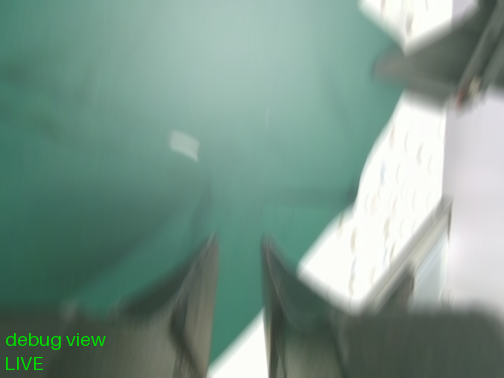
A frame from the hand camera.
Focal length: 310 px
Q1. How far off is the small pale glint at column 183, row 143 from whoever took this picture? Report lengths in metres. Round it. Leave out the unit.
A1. 0.21

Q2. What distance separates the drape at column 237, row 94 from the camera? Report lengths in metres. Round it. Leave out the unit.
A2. 0.23

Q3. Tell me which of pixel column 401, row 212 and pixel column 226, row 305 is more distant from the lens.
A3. pixel column 401, row 212

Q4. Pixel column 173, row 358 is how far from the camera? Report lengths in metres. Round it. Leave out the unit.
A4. 0.06

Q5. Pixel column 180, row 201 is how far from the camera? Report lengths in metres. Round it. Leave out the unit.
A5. 0.20

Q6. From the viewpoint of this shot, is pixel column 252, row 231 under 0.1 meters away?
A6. No.

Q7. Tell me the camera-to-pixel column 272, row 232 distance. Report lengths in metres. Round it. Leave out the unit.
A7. 0.28

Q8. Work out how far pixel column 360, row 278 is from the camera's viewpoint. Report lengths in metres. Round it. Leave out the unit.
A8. 0.45

